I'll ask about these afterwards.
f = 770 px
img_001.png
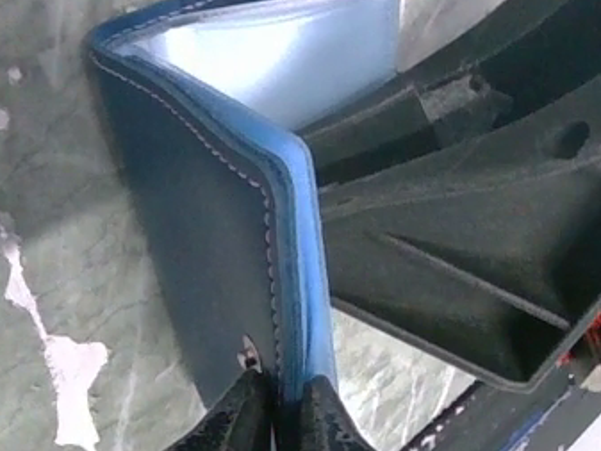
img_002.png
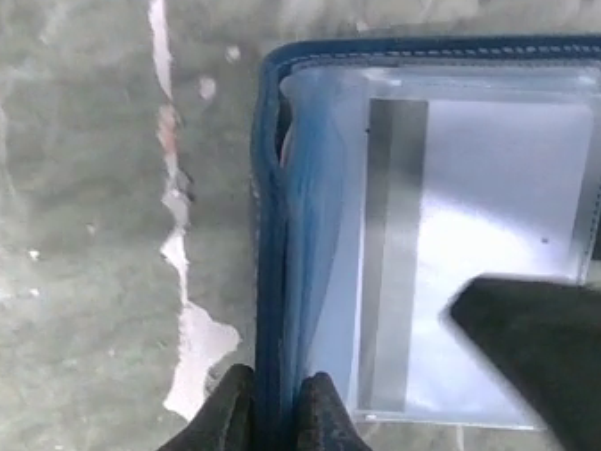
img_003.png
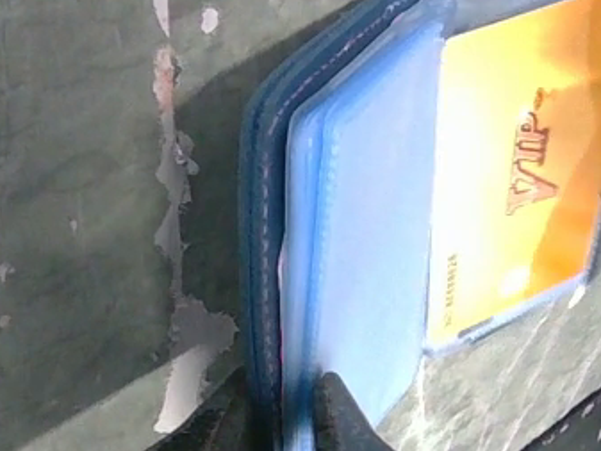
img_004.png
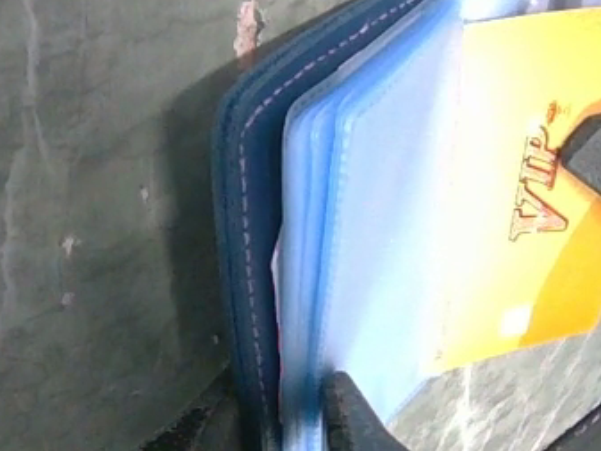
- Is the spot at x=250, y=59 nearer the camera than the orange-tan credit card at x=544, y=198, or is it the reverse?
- The spot at x=250, y=59
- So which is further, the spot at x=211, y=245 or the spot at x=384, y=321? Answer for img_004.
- The spot at x=384, y=321
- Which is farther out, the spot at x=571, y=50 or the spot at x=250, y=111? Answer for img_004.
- The spot at x=571, y=50
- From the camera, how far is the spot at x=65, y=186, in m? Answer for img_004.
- 0.107 m
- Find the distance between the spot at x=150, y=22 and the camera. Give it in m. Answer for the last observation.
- 0.106 m
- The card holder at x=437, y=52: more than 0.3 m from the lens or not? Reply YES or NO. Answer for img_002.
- NO
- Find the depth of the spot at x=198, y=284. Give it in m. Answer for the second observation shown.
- 0.185 m
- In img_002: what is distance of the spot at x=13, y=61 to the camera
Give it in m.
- 0.152 m
